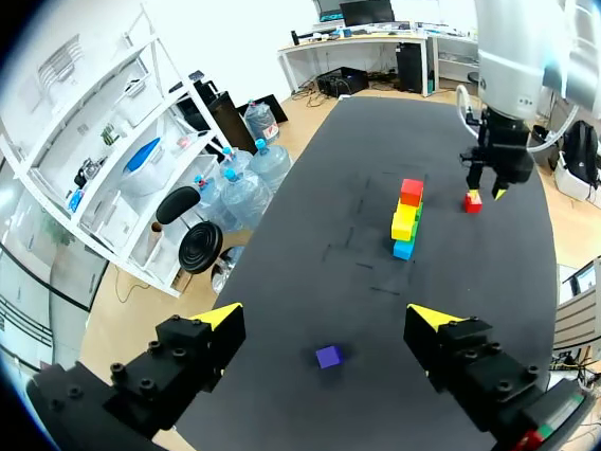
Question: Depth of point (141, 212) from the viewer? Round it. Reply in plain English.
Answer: Roughly 115 cm.

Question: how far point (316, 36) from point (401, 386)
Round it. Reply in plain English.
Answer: My estimate is 290 cm.

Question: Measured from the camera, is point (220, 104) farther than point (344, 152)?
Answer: yes

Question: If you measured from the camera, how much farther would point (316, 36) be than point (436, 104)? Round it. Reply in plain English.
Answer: By about 128 cm.

